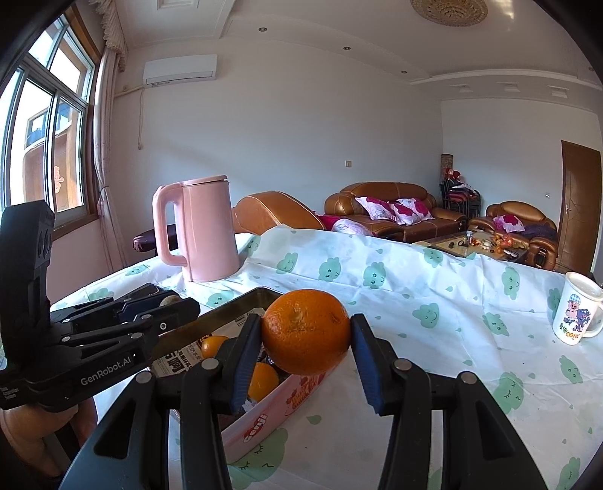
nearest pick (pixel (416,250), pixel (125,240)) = Pixel (416,250).
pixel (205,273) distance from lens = 1.5 feet.
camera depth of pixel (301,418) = 0.6 feet.
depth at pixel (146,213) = 6.4 feet.
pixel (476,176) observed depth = 10.7 feet.
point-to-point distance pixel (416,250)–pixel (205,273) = 1.4 feet.
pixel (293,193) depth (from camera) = 8.7 feet.
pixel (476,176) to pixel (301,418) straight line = 15.7 feet.
